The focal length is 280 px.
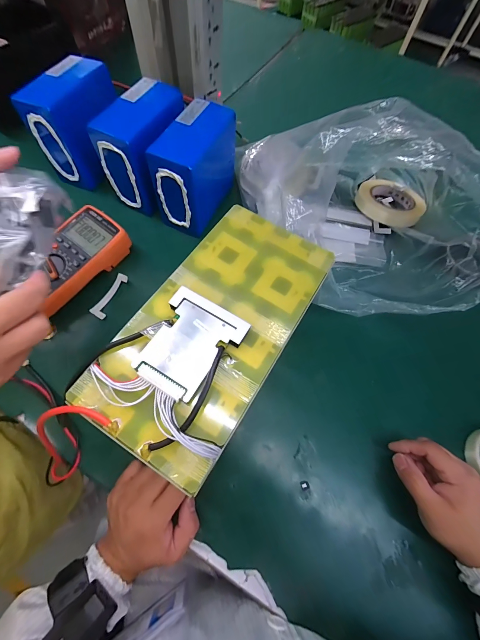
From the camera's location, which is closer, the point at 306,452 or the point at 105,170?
the point at 306,452

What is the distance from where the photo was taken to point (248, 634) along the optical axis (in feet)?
0.856

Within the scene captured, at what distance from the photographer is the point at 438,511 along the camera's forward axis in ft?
0.966

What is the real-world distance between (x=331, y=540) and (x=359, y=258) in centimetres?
41.1

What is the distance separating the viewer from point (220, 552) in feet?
1.047

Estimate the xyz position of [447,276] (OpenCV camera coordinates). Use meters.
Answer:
(0.283, -0.060, 0.380)

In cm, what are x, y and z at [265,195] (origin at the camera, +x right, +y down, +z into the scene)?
(4.0, -20.1, 44.7)

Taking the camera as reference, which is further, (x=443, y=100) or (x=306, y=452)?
(x=443, y=100)

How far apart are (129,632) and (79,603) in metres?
0.078

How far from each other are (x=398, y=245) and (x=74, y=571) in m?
0.620

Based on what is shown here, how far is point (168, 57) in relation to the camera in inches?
18.30

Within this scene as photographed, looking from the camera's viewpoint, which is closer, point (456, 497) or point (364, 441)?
point (456, 497)

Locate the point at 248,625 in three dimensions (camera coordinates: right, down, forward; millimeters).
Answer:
(9, 300, 273)

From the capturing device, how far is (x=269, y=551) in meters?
0.323

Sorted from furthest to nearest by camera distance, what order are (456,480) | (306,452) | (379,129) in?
(306,452)
(456,480)
(379,129)

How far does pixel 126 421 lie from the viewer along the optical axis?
23.8cm

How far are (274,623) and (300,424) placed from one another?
0.196 metres

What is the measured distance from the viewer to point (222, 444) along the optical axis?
0.235 meters

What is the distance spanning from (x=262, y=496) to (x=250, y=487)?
0.058 feet

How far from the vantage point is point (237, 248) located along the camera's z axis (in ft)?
1.038

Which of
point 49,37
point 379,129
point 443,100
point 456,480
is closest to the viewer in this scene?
point 379,129

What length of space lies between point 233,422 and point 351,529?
23.7 centimetres

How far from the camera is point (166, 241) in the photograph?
483 mm
